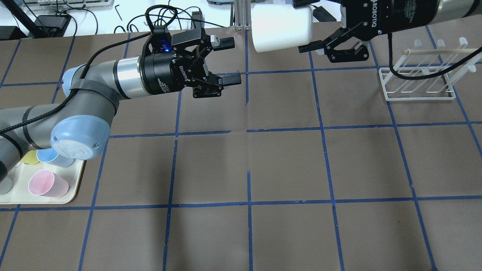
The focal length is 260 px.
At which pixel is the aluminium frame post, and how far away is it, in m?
(242, 8), 0.973 m
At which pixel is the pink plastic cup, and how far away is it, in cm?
(43, 182), 80.7 cm
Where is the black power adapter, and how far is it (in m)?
(321, 14), 1.157 m
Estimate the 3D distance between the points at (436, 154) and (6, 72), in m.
1.588
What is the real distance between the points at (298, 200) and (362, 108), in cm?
39.3
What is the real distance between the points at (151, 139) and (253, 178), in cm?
37.6
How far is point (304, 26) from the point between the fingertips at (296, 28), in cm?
2.1
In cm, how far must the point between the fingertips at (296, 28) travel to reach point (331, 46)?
6.1
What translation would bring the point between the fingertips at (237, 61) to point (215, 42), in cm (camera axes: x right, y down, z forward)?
-3.4, -1.9, -5.0
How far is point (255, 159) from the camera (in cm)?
83.9
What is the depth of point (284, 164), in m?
0.829
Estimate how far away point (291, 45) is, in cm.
40.8
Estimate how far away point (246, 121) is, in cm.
90.2
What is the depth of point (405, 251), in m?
0.715
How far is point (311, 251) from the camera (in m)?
0.721
